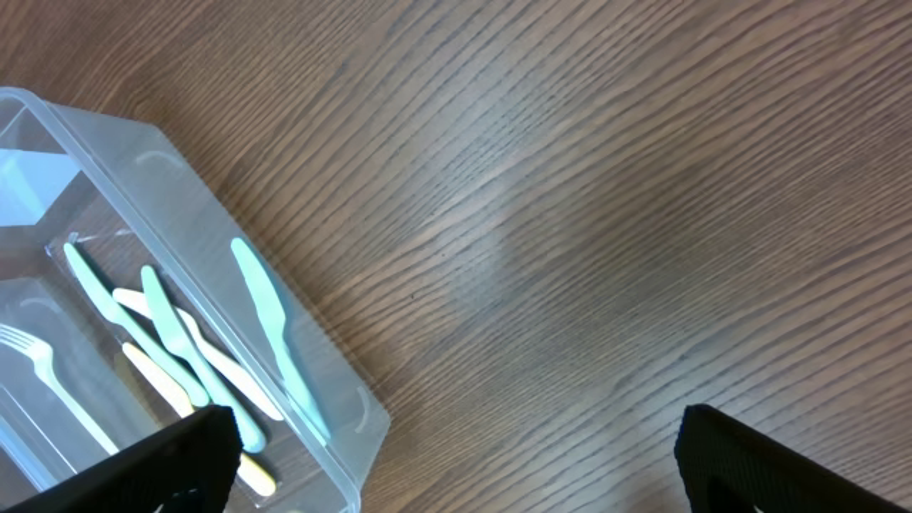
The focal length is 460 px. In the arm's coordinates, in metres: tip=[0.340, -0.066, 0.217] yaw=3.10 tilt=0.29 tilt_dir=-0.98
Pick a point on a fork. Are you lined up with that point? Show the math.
Fork: at (36, 344)
Where the gripper would land: (511, 242)
Offset right in the picture ≈ -0.383 m
Offset up in the picture ≈ -0.095 m
Picture right, in the arm's axes = (cos(yaw), sin(yaw)) = (cos(3.10), sin(3.10)) = (-0.999, 0.042)
Picture up, in the arm's axes = (-sin(yaw), cos(yaw)) = (-0.042, -0.999)
Move = offset right * picture right + offset up * picture up = -0.383 * (-0.999, 0.042) + (-0.095) * (-0.042, -0.999) = (0.387, 0.079) m
Goal = tip + move = (0.340, -0.066) + (0.387, 0.079) = (0.727, 0.013) m
Distance to move = sqrt(0.387^2 + 0.079^2) = 0.395 m
Lined up (within 0.02 m)? 0.395 >= 0.02, so no
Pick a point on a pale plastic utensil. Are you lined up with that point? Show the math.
Pale plastic utensil: at (131, 298)
Where the gripper would land: (511, 242)
Offset right in the picture ≈ -0.306 m
Offset up in the picture ≈ -0.058 m
Picture right, in the arm's axes = (cos(yaw), sin(yaw)) = (cos(3.10), sin(3.10)) = (-0.999, 0.042)
Picture up, in the arm's axes = (-sin(yaw), cos(yaw)) = (-0.042, -0.999)
Move = offset right * picture right + offset up * picture up = -0.306 * (-0.999, 0.042) + (-0.058) * (-0.042, -0.999) = (0.308, 0.045) m
Goal = tip + move = (0.340, -0.066) + (0.308, 0.045) = (0.648, -0.021) m
Distance to move = sqrt(0.308^2 + 0.045^2) = 0.311 m
Lined up (within 0.02 m)? 0.311 >= 0.02, so no
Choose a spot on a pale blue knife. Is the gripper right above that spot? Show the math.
Pale blue knife: at (271, 312)
Where the gripper would land: (511, 242)
Offset right in the picture ≈ -0.176 m
Offset up in the picture ≈ -0.058 m
Picture right, in the arm's axes = (cos(yaw), sin(yaw)) = (cos(3.10), sin(3.10)) = (-0.999, 0.042)
Picture up, in the arm's axes = (-sin(yaw), cos(yaw)) = (-0.042, -0.999)
Move = offset right * picture right + offset up * picture up = -0.176 * (-0.999, 0.042) + (-0.058) * (-0.042, -0.999) = (0.178, 0.051) m
Goal = tip + move = (0.340, -0.066) + (0.178, 0.051) = (0.518, -0.015) m
Distance to move = sqrt(0.178^2 + 0.051^2) = 0.185 m
Lined up (within 0.02 m)? 0.185 >= 0.02, so no
